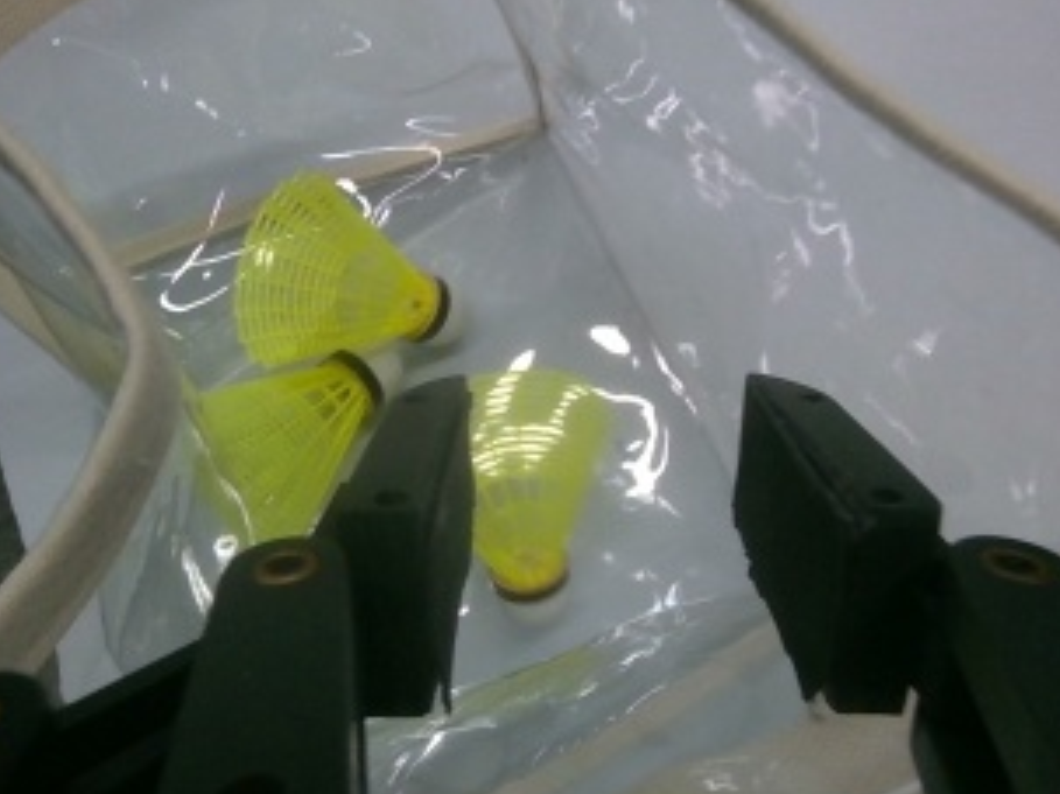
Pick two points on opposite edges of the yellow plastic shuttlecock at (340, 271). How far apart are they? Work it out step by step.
Real span ≈ 5.7 cm
Edges: (328, 180), (351, 346)
Span in pixels = sqrt((351 - 328)^2 + (346 - 180)^2) = 168 px
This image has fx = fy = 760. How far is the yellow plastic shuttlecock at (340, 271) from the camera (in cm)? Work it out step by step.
Depth = focal length * real span / span in pixels = 760 * 5.7 / 168 = 25.8 cm
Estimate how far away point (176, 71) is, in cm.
32.7
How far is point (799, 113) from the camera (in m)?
0.383
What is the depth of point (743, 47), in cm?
39.1
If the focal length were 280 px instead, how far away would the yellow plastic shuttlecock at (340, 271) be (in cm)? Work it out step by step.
Depth = focal length * real span / span in pixels = 280 * 5.7 / 168 = 9.5 cm
